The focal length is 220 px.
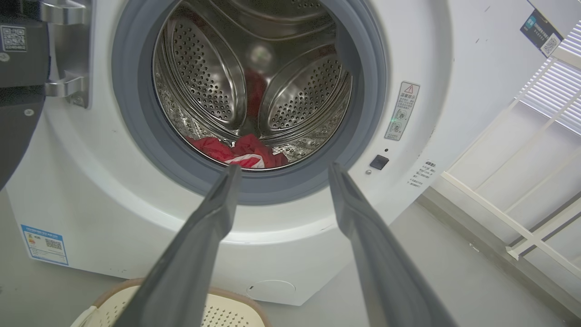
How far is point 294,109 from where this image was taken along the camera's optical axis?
70.3cm

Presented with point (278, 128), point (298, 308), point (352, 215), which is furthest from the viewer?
point (278, 128)

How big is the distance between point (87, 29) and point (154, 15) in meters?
0.073

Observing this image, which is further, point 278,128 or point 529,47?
point 278,128

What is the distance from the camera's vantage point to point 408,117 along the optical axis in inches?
11.99

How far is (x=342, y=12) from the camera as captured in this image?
22.8cm

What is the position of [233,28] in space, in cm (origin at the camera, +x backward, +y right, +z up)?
(-56.0, -13.8, 33.0)

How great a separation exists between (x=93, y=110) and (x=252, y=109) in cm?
44.8

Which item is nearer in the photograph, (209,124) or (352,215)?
(352,215)

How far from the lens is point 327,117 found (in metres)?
0.698

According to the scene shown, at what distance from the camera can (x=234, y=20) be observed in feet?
1.804

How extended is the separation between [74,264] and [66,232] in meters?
0.106

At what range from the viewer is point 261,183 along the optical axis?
0.390 metres

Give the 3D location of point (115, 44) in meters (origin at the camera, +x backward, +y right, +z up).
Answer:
(-0.233, -0.187, 0.122)

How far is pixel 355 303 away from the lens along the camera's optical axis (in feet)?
2.235

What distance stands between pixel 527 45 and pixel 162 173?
1.650 ft

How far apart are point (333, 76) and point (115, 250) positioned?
0.663 m

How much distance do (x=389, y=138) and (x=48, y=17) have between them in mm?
401

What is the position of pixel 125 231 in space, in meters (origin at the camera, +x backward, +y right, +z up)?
(-0.367, -0.273, -0.125)

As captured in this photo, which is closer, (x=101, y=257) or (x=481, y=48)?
(x=481, y=48)

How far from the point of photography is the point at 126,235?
37.1 centimetres

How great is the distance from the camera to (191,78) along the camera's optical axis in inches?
24.95

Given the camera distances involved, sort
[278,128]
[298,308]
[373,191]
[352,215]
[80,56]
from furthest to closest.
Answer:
[278,128], [298,308], [373,191], [80,56], [352,215]
